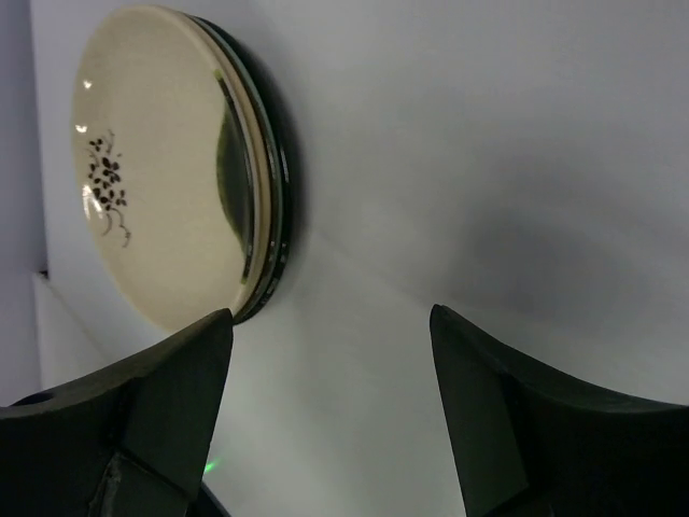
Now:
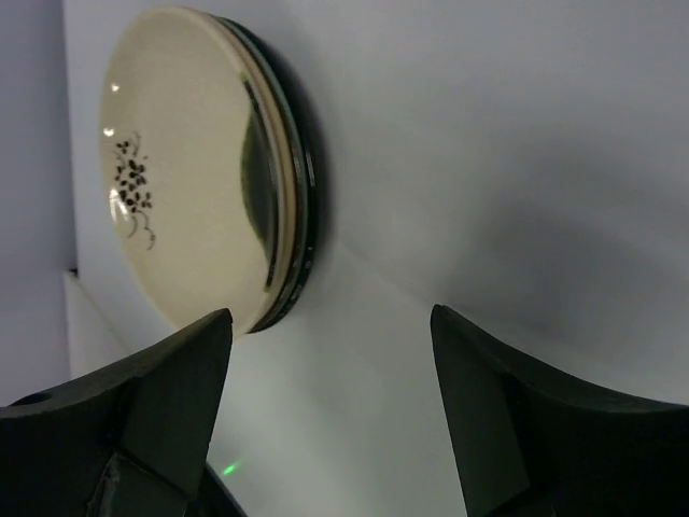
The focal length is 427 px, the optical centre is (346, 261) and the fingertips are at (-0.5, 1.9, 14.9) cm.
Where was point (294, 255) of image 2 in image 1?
[270, 249]
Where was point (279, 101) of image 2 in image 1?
[253, 99]
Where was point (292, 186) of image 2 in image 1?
[267, 182]
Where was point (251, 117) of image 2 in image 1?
[226, 115]
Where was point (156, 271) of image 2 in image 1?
[132, 269]
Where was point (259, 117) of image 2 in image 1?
[234, 115]
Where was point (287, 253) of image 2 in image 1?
[263, 247]
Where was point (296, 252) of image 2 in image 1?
[272, 246]
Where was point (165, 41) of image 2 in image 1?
[139, 39]
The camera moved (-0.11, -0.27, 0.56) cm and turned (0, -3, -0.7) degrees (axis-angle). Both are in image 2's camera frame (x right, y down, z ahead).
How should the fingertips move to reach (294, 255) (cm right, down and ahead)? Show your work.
Same point in image 1: (270, 249)
Lens distortion: small
With the camera's turn undone = (270, 249) rotated by (0, 3, 0.7) degrees = (293, 248)
Shift in y = 248 - 255 = -7 px, too small to triangulate
Estimated depth: about 17.2 cm
Right of the camera = (x - centre x) * depth / focal length = (294 - 346) * 17.2 / 427 = -2.1 cm
Down from the camera = (y - centre y) * depth / focal length = (255 - 261) * 17.2 / 427 = -0.2 cm
Offset = (right, down, depth) - fingertips = (-2.1, -0.2, 17.2) - (-0.5, 1.9, 14.9) = (-1.6, -2.1, 2.3) cm
Between the fingers? no
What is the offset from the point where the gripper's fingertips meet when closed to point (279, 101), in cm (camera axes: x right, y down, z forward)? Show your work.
Same point in image 1: (253, 99)
Lens distortion: small
With the camera's turn undone = (253, 99) rotated by (0, 3, 0.7) degrees = (278, 100)
Shift in x = 278 - 279 = -1 px, too small to triangulate
Estimated depth: about 15.9 cm
Right of the camera = (x - centre x) * depth / focal length = (279 - 346) * 15.9 / 427 = -2.5 cm
Down from the camera = (y - centre y) * depth / focal length = (101 - 261) * 15.9 / 427 = -6.0 cm
Offset = (right, down, depth) - fingertips = (-2.5, -6.0, 15.9) - (-0.5, 1.9, 14.9) = (-2.0, -7.9, 1.0) cm
Between the fingers? no
